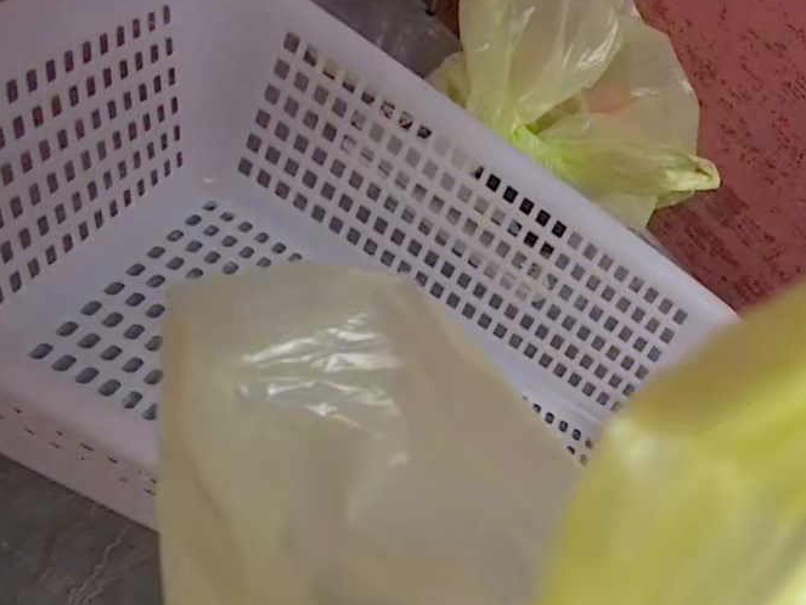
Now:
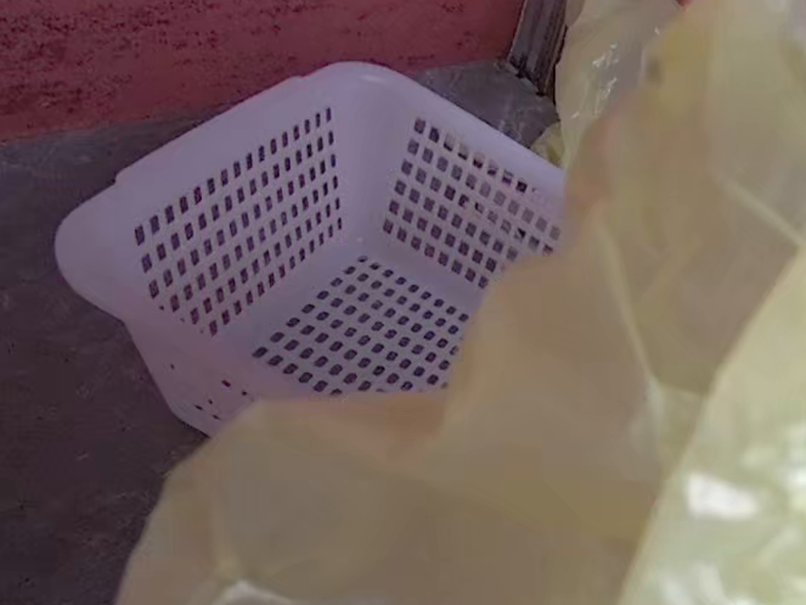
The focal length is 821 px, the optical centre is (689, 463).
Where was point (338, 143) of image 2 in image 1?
[179, 54]
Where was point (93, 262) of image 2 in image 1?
out of view
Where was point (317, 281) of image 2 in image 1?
[149, 234]
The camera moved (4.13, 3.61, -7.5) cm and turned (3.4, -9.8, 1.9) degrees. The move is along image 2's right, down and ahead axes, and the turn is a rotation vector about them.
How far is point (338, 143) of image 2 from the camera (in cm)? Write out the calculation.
Match in image 1: (179, 54)
Lens distortion: small, but non-square pixels can throw off triangulation
Depth by eye ≈ 51.7 cm
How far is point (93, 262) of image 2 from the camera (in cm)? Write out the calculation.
Match in image 1: out of view, so can't triangulate
Depth by eye ≈ 35.2 cm
